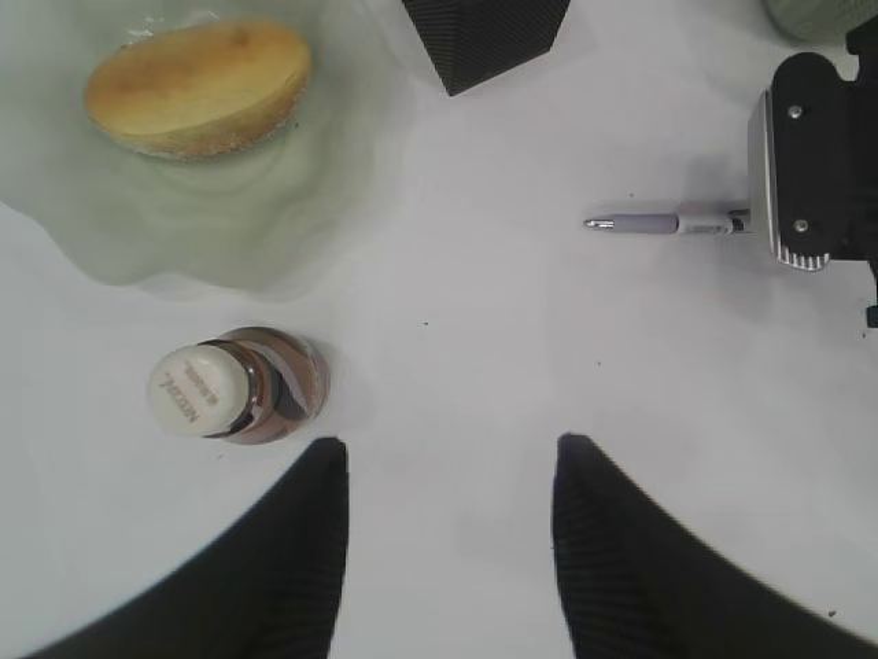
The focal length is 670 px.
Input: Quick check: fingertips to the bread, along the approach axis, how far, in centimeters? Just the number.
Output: 26.1
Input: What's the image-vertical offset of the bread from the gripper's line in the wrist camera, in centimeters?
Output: up: 5.3
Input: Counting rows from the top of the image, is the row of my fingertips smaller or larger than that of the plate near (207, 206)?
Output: larger
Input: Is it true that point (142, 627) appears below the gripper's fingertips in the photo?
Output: yes
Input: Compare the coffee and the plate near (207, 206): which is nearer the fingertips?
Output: coffee
